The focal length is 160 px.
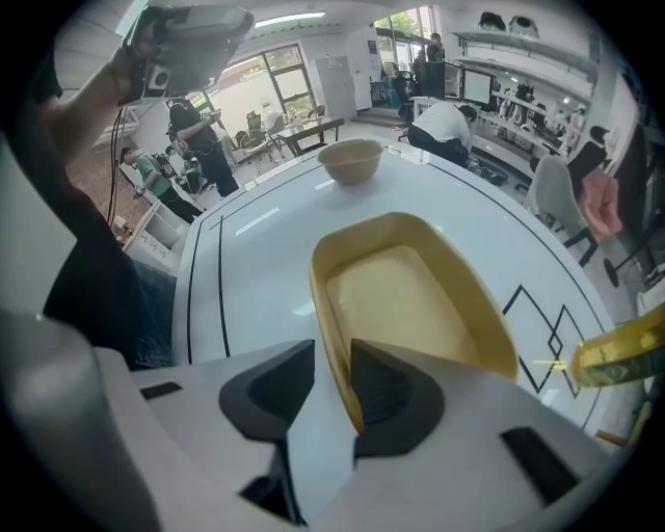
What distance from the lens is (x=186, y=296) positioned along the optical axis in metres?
0.208

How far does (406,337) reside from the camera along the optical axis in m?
0.128

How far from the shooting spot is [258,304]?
172mm

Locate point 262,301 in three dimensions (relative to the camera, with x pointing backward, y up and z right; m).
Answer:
(-0.173, -0.047, -0.081)

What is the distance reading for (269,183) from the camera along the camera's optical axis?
0.339 metres

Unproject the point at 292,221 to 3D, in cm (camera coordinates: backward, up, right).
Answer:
(-23.7, 6.3, -6.0)

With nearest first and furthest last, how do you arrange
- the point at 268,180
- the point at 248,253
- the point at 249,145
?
the point at 248,253 → the point at 268,180 → the point at 249,145

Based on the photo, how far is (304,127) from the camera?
128.3 cm

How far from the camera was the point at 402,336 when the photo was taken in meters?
0.131

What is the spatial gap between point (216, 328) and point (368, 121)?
4.711m

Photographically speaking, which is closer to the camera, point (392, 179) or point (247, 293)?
point (247, 293)

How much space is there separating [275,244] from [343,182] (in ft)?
0.498

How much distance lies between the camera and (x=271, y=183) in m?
0.337

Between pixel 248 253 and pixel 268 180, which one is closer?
pixel 248 253

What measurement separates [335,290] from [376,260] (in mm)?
49

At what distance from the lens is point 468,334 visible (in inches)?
4.41

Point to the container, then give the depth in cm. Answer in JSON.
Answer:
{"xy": [416, 302], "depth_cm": 13.4}

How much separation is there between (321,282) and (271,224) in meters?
0.154
